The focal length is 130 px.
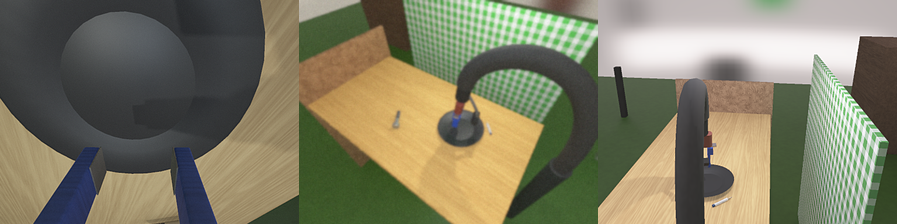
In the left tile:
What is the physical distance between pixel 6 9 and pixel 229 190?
1.186 ft

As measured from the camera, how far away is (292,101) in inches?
5.69

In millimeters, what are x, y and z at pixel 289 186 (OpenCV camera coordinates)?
(255, 136, 238)

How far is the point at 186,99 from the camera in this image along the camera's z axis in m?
0.14

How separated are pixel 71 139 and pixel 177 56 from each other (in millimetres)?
151

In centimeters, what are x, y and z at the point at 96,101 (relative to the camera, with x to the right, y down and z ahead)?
(-5.6, -1.1, 14.5)

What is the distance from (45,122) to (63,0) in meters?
0.12

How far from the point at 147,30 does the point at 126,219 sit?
1.296ft

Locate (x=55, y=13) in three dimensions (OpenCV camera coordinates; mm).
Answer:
(-69, -72, 100)

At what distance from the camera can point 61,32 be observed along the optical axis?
0.11m

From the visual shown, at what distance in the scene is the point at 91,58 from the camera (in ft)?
0.40

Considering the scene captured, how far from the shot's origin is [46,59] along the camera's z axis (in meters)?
0.12

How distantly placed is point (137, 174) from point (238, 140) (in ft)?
0.53

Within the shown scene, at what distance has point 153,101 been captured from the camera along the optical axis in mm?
143

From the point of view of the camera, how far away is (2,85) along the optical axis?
0.12 metres

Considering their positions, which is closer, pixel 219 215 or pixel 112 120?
pixel 112 120

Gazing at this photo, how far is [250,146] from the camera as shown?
0.603ft

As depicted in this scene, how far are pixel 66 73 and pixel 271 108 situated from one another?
0.22 meters

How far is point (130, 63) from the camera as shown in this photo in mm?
123
